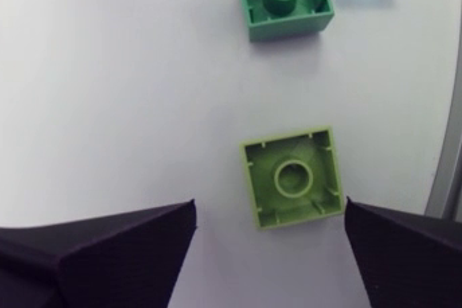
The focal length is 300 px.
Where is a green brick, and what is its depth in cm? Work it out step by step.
Position in the image: (292, 170)
Edge pixels: (250, 186), (337, 170)
Span in pixels = √((337 - 250)² + (186 - 170)²) = 88 px
Physical span ≈ 3.2 cm
Depth = focal length × physical span / span in pixels = 300 × 3.2 / 88 = 10.9 cm
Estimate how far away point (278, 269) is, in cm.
12.4
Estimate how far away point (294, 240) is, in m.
0.12
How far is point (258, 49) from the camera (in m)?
0.12
